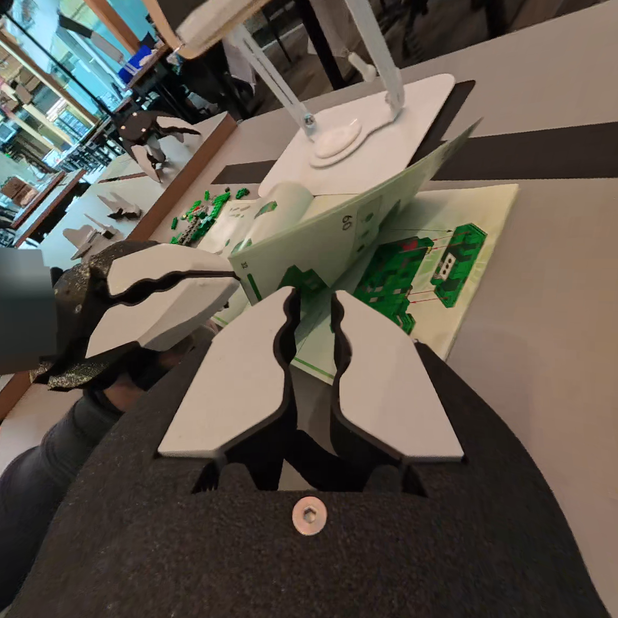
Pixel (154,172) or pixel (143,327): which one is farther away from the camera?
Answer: Pixel (154,172)
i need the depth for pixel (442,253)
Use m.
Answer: 0.205m
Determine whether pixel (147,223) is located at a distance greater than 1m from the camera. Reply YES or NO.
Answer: NO
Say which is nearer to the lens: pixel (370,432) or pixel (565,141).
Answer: Pixel (370,432)
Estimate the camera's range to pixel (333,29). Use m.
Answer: 2.068m
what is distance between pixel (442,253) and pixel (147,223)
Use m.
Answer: 0.586m
